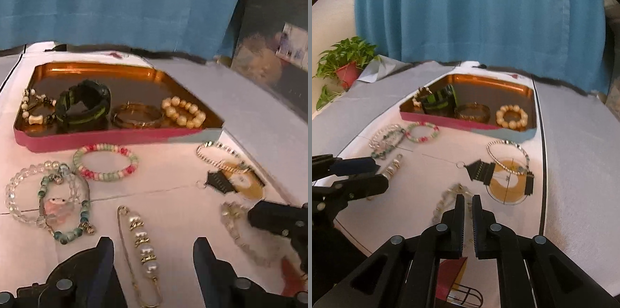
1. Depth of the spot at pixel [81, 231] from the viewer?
around 0.131 m
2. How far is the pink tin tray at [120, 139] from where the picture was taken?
around 0.212 m
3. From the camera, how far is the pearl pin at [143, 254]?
around 0.130 m
